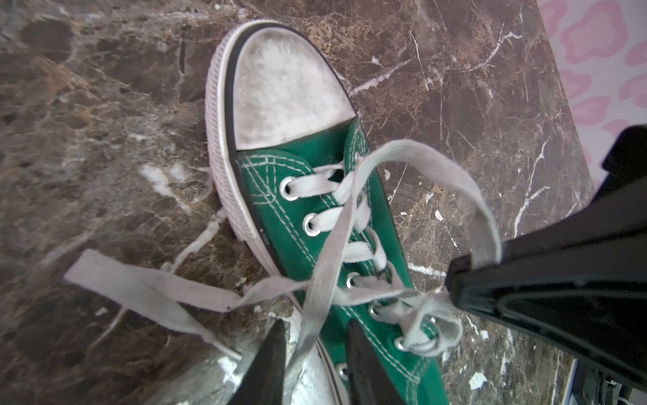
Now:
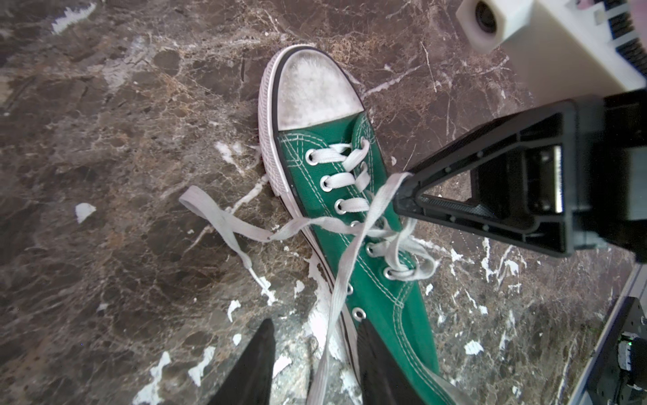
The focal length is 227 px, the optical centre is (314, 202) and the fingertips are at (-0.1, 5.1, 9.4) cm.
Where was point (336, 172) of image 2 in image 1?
[325, 208]
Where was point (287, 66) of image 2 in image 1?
[246, 52]
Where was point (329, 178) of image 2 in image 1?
[315, 216]
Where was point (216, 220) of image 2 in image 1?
[138, 298]
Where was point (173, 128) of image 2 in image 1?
[63, 147]
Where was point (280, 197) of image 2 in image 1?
[245, 242]
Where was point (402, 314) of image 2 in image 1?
[417, 390]
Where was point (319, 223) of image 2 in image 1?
[304, 287]
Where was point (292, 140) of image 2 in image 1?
[259, 164]
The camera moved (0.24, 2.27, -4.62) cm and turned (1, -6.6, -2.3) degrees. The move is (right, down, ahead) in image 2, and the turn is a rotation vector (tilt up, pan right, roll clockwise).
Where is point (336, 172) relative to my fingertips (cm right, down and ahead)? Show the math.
Match in image 1: (325, 208)
Lens distortion: small
Corrected for the turn = (325, 208) rotated by (-1, 6.6, 2.3) degrees = (351, 213)
Shift in y = 213 − 172 = 41 px
Pixels from centre = 213 − 202 = 11 px
Depth = (focal length × move down − pixels from centre × move ahead) / shift = (227 × 2.27 − 11 × (-4.62)) / 41 = (515.29 − (-50.82)) / 41 = 566.11 / 41 = 13.8 cm
Right of the camera = (x − centre x) × depth / focal length = (336 − 314) × 13.8 / 227 = 1.3 cm
Down from the camera = (y − centre y) × depth / focal length = (172 − 202) × 13.8 / 227 = -1.8 cm
Offset = (right, down, depth) − fingertips = (1.3, -1.8, 13.8) − (-0.1, 5.1, 9.4) = (1.4, -6.9, 4.4) cm
Between the fingers? no
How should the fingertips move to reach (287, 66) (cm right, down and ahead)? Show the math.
Match in image 1: (246, 52)
Lens distortion: small
Corrected for the turn = (246, 52) rotated by (-1, 6.6, 2.3) degrees = (280, 59)
Shift in x = 280 − 287 = -7 px, too small to triangulate
Depth by eye ≈ 14.3 cm
Right of the camera ≈ -1.7 cm
Down from the camera ≈ -8.0 cm
Offset = (right, down, depth) − fingertips = (-1.7, -8.0, 14.3) − (-0.1, 5.1, 9.4) = (-1.6, -13.1, 4.9) cm
Between the fingers? no
